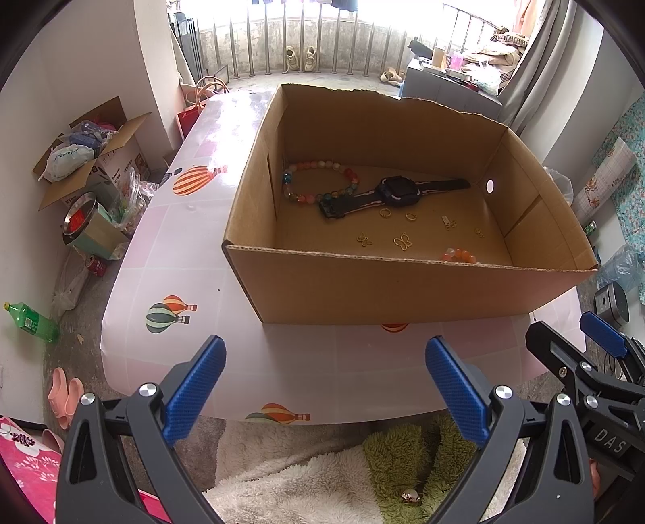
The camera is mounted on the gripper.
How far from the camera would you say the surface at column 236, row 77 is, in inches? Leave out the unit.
62.5
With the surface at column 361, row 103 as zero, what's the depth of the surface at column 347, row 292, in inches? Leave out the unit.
-3.3
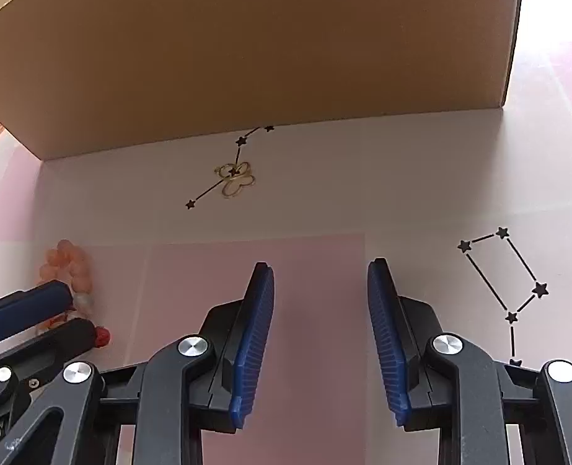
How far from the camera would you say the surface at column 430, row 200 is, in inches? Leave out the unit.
5.3
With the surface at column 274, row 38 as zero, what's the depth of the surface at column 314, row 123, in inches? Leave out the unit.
1.8
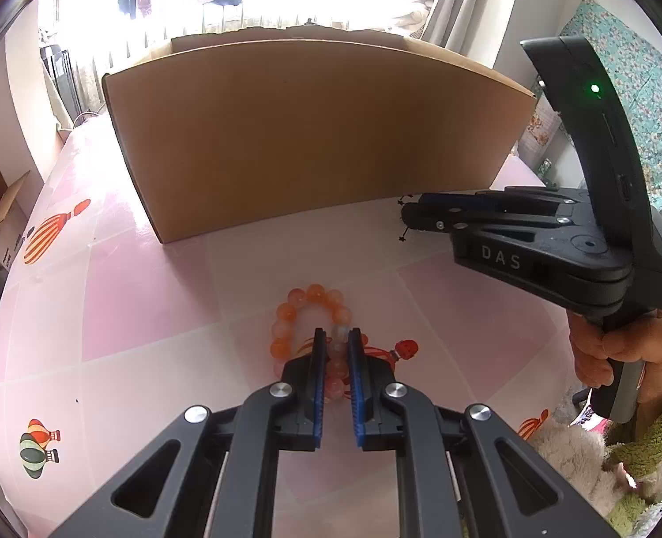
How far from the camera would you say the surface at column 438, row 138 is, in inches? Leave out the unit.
6.2
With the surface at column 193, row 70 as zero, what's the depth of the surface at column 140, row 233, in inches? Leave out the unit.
3.0
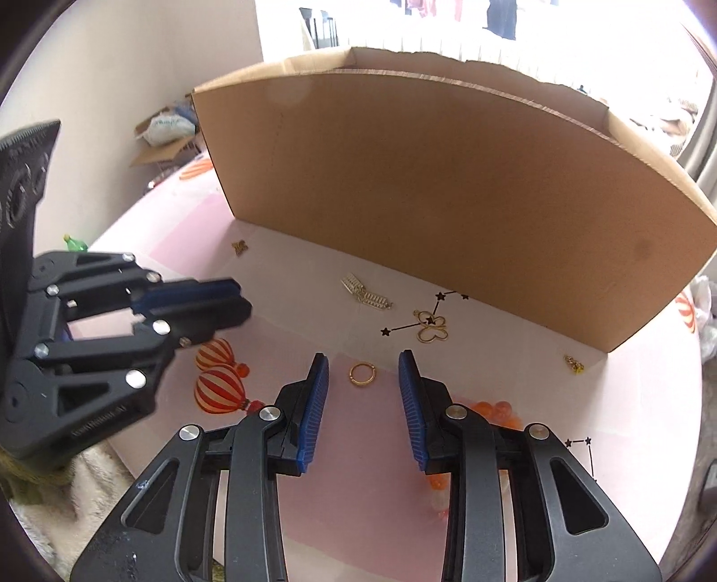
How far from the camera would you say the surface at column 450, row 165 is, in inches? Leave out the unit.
3.7
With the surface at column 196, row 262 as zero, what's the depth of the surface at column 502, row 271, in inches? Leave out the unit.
-2.2
